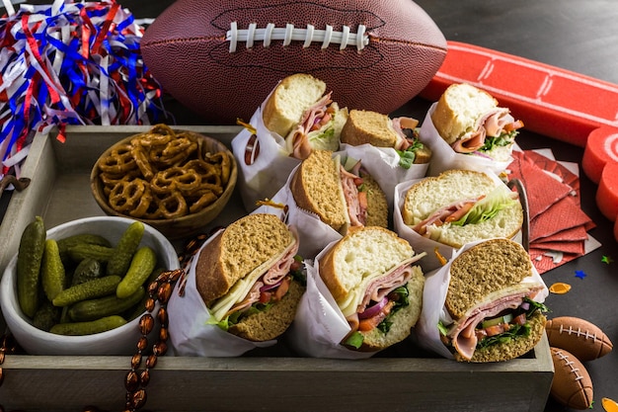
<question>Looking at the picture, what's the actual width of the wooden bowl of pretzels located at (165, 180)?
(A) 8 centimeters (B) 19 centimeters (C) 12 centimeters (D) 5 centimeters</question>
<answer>C</answer>
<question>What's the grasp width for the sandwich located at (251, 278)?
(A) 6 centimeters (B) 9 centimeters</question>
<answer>B</answer>
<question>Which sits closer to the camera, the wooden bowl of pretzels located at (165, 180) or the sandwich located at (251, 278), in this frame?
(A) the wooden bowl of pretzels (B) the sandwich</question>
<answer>B</answer>
